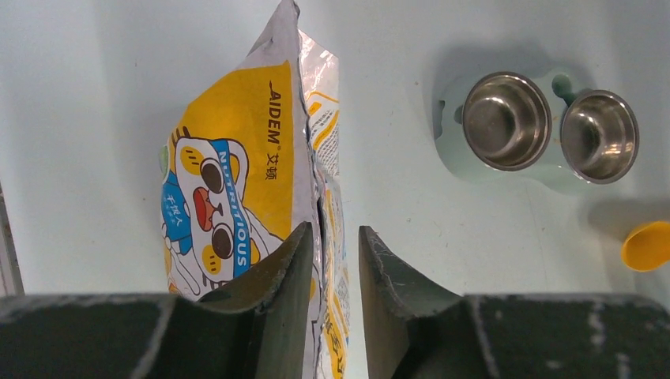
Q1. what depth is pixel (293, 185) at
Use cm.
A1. 19.1 centimeters

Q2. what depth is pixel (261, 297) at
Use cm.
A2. 7.2 centimeters

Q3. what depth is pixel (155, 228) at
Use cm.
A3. 41.3 centimeters

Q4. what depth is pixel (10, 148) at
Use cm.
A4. 38.6 centimeters

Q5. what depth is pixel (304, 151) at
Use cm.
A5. 18.3 centimeters

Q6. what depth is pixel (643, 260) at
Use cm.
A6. 50.9 centimeters

